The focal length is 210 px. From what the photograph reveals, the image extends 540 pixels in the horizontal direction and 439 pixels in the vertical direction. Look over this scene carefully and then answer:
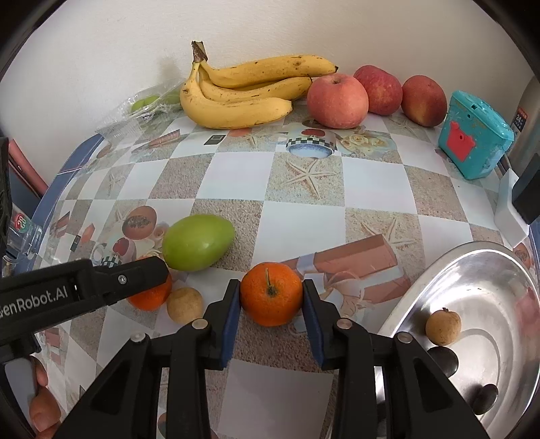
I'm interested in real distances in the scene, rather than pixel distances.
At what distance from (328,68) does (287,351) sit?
0.310m

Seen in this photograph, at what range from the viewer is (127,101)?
315 mm

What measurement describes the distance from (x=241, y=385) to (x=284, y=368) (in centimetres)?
3.1

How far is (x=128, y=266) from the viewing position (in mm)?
92

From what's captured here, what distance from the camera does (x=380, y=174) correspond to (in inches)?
6.62

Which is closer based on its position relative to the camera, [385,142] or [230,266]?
[230,266]

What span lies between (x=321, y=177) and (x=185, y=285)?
0.145 metres

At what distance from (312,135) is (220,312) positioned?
0.653ft

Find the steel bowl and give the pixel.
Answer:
[489, 270]

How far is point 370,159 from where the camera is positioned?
0.588ft

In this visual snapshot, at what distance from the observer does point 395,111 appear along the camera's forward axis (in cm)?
23.0

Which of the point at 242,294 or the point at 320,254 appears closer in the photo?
the point at 242,294

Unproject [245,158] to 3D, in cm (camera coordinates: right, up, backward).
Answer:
(-2.3, 7.4, -20.0)

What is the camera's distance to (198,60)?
216 millimetres

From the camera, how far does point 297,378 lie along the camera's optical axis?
10.4cm

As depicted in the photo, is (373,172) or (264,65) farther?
(264,65)

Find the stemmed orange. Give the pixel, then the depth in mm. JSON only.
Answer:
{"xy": [270, 293], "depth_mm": 103}

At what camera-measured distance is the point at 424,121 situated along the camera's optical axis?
0.194m

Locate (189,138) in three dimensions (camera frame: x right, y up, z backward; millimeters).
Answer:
(-107, 126, -245)
